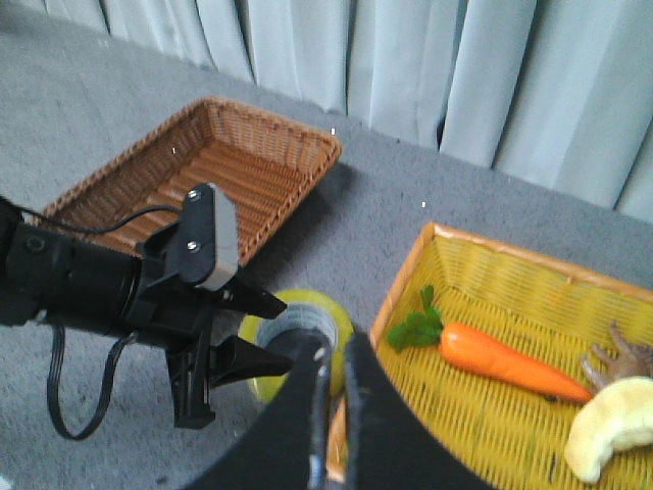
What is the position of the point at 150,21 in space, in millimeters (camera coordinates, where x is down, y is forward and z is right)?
(-371, 881, -315)

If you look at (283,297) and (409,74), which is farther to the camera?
(409,74)

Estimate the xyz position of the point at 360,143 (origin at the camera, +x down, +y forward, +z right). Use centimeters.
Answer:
(-13.5, 73.9, 4.5)

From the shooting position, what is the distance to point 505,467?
0.428 m

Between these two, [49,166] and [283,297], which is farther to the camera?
[49,166]

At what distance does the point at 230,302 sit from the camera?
0.397 meters

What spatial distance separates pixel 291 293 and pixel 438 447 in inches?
17.32

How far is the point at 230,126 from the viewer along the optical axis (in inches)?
27.77

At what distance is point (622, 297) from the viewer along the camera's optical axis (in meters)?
0.479

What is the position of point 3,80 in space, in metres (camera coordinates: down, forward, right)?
(-0.264, 0.861, -0.560)

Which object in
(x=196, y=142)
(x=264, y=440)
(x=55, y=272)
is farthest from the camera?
(x=196, y=142)

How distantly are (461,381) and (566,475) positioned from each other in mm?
111

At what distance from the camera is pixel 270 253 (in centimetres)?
59.9

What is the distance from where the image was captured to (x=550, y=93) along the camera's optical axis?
600mm

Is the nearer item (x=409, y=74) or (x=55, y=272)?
(x=55, y=272)

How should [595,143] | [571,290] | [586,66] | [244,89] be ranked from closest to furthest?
[571,290]
[586,66]
[595,143]
[244,89]

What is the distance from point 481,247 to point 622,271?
18.7 cm

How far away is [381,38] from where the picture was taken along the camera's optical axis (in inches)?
24.87

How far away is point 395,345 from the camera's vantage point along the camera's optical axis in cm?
46.6

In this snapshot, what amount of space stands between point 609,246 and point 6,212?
0.606 metres

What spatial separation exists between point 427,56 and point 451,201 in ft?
0.605

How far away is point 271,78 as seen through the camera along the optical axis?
81.5 centimetres
